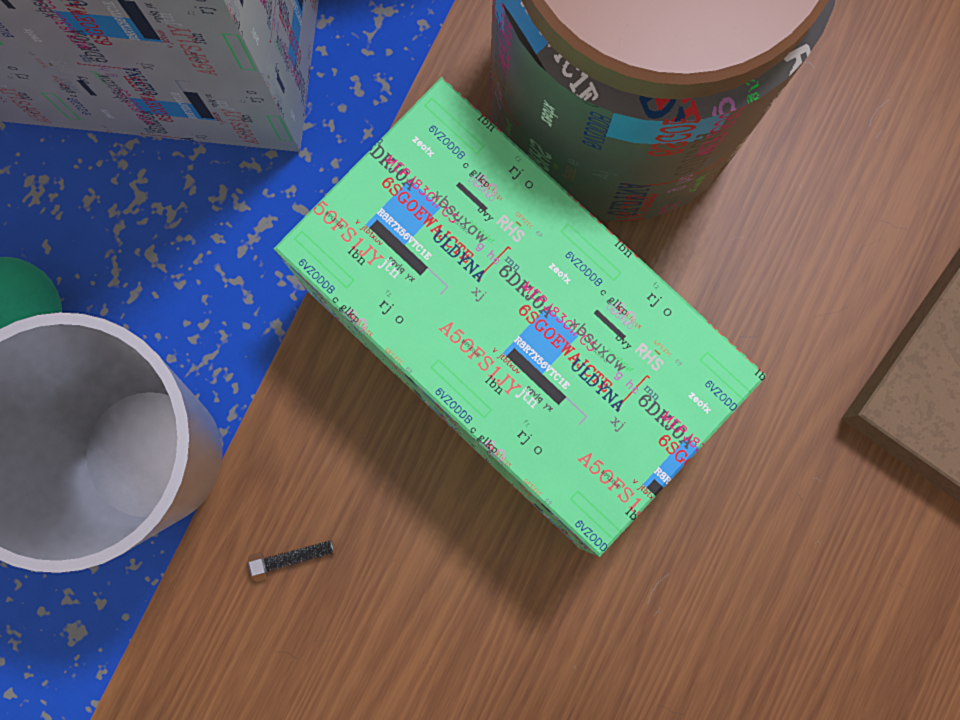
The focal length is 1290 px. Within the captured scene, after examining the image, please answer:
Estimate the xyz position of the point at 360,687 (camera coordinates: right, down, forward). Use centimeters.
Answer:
(-3.9, 10.6, 42.0)

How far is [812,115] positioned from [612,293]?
129mm

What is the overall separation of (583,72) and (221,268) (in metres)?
0.169

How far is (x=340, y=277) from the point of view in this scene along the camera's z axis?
1.180 feet

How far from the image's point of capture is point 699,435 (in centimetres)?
35.5

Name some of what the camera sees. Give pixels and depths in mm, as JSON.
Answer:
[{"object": "cup", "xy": [94, 443], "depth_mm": 424}, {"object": "bolt", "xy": [286, 559], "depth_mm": 418}]

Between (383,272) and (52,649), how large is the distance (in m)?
0.175

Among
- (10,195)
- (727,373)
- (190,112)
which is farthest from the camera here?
(10,195)

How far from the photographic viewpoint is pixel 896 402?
0.409 m

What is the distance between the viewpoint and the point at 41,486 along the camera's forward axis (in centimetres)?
38.5

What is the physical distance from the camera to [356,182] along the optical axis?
14.27 inches

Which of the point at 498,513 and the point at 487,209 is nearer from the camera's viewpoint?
the point at 487,209

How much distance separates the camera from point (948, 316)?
41.2 cm

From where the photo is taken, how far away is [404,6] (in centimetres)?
44.6

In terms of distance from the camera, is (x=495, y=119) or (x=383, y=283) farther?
(x=495, y=119)

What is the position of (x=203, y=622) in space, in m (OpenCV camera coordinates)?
(-0.090, 0.086, 0.422)

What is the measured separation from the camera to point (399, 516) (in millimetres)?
426

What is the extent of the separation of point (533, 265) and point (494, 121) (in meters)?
0.086
